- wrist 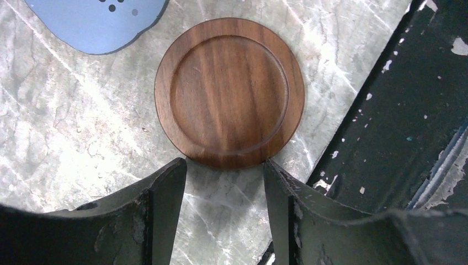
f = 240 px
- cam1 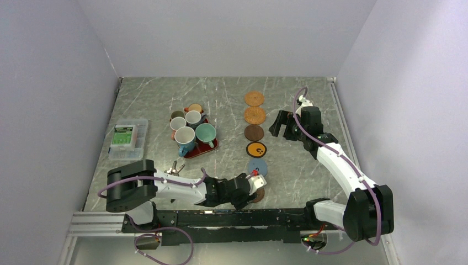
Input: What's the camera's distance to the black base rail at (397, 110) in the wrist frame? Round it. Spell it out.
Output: fifteen centimetres
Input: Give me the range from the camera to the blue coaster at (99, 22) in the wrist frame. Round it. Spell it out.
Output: fourteen centimetres
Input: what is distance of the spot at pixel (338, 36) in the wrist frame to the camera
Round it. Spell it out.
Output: fourteen centimetres
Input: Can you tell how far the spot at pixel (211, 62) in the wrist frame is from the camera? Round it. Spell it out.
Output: fourteen centimetres
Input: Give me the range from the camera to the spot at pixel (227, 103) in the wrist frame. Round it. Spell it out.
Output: fifteen centimetres
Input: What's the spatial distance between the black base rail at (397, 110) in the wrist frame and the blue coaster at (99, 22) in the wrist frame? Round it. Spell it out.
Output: nineteen centimetres
